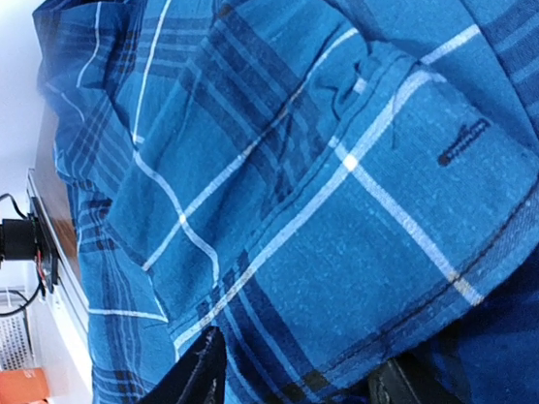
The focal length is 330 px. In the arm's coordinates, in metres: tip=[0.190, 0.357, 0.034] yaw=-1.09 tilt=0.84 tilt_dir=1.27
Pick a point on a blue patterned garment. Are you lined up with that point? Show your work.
Blue patterned garment: at (318, 137)
Spot straight below the gripper: (297, 345)
Error right in the image ≈ 0.008 m
Error up in the image ≈ 0.065 m
Image right, in the arm's axes = (cos(yaw), sin(yaw)) = (cos(-1.09), sin(-1.09)) = (0.462, -0.887)
Image up, in the arm's axes = (-sin(yaw), cos(yaw)) = (0.887, 0.462)
Move = error right × image right + error up × image up = 0.008 × (0.462, -0.887) + 0.065 × (0.887, 0.462) = (0.061, 0.023) m
New position = tip + move = (0.190, 0.357) + (0.061, 0.023) = (0.251, 0.380) m
Distance to move = √(0.061² + 0.023²) = 0.065 m
Lined up (within 0.02 m)? 0.065 ≥ 0.02, so no
